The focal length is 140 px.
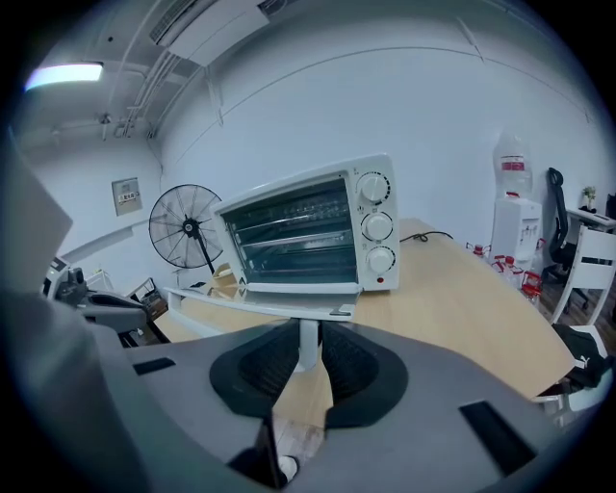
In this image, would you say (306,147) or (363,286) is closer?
(363,286)

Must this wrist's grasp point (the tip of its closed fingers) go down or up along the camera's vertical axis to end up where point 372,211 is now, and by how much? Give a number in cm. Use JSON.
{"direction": "up", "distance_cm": 11.3}

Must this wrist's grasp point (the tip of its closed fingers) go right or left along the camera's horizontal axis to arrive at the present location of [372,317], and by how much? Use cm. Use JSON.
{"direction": "right", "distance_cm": 12.3}

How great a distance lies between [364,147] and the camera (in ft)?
2.845

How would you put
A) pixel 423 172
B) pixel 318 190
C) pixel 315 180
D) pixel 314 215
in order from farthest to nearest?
pixel 423 172, pixel 314 215, pixel 318 190, pixel 315 180

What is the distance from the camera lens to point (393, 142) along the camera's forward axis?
0.789 metres

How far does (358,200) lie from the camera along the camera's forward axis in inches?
8.78

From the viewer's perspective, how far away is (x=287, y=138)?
1.001 m

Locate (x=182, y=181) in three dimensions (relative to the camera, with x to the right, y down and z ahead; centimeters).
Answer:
(-185.3, -96.6, 158.0)

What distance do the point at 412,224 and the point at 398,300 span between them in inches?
24.28

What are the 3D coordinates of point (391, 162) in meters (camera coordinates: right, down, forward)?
(0.124, -0.132, 0.187)

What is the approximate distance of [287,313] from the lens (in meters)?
0.110

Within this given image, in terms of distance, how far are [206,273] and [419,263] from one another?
274.2cm

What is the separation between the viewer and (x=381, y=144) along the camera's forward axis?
0.822 m

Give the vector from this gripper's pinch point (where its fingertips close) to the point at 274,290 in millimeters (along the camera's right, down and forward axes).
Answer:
(-80, 49, 233)

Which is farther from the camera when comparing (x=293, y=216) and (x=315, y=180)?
(x=293, y=216)

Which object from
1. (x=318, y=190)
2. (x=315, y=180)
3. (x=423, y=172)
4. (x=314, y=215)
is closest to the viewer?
(x=315, y=180)

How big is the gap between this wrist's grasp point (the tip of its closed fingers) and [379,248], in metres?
0.190

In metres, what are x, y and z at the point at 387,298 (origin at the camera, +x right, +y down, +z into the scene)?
(0.162, 0.107, 0.276)

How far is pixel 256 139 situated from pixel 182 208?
0.919 metres

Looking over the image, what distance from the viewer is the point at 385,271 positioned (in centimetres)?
24.9

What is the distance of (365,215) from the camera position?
228 millimetres

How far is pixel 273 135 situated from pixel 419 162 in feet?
3.758

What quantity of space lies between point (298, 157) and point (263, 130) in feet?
1.484

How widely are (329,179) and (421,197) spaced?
1.010m

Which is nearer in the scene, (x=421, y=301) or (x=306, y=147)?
(x=421, y=301)

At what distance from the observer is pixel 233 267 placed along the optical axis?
0.385 m
